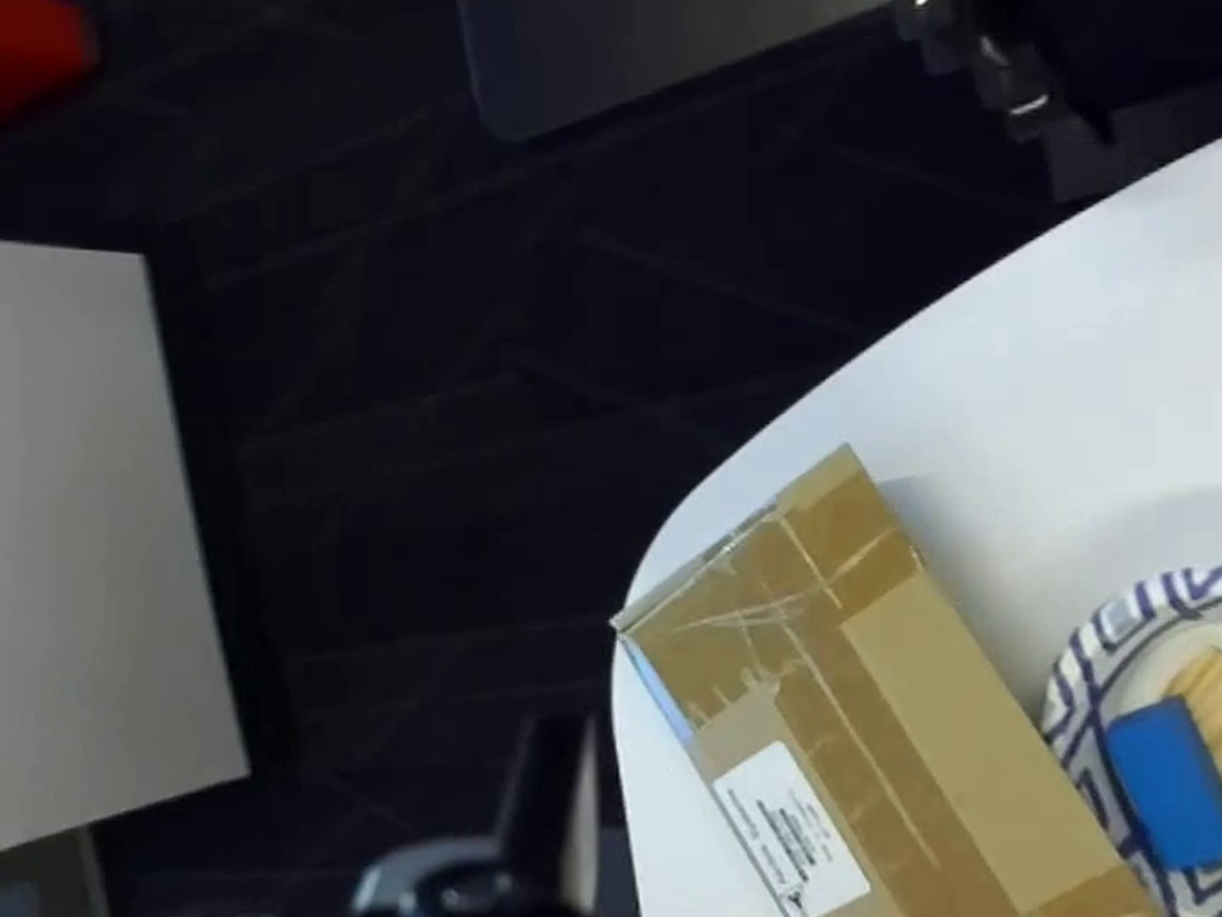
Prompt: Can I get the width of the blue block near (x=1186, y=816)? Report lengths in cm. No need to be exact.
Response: roughly 3 centimeters

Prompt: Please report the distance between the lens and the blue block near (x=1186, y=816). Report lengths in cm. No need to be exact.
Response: Maybe 53 centimeters.

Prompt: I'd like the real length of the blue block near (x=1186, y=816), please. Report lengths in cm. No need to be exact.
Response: I'd put the blue block near (x=1186, y=816) at 7 centimeters.

